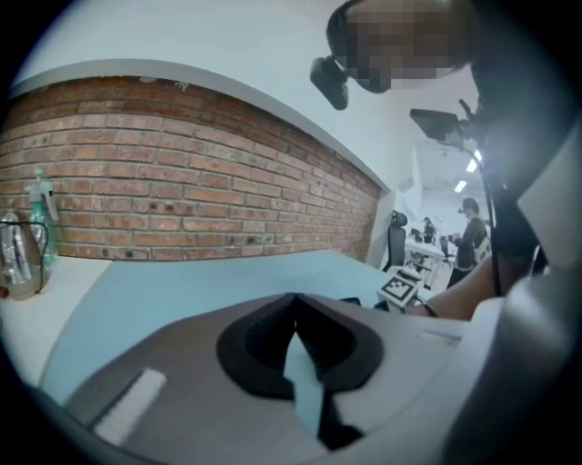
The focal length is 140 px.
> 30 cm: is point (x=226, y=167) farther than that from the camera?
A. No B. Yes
B
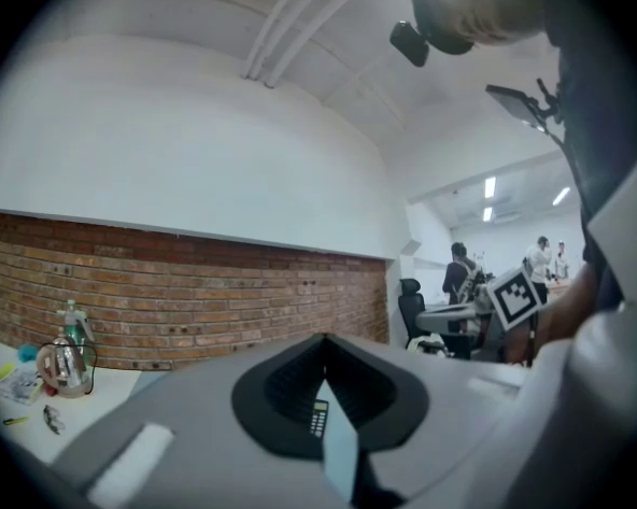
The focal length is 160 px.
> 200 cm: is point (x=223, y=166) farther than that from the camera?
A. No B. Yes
A
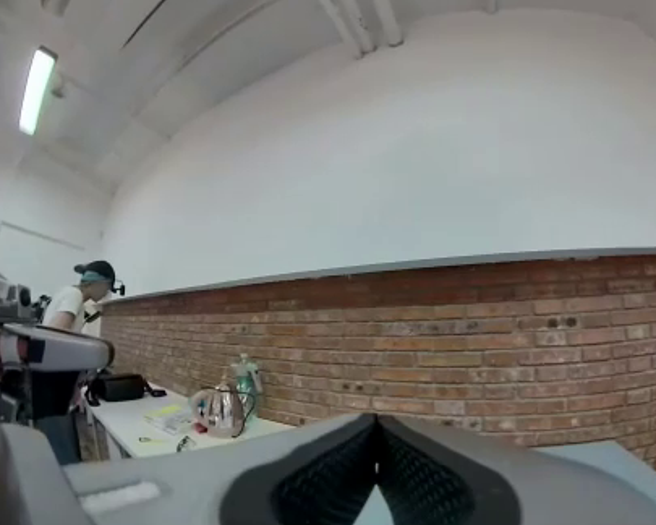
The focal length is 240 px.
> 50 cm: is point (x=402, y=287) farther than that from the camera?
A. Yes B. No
A
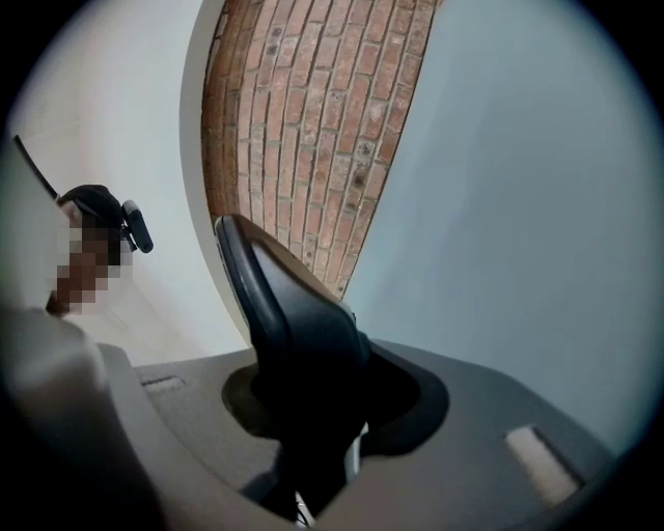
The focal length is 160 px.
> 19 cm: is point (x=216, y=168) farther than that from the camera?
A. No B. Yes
B
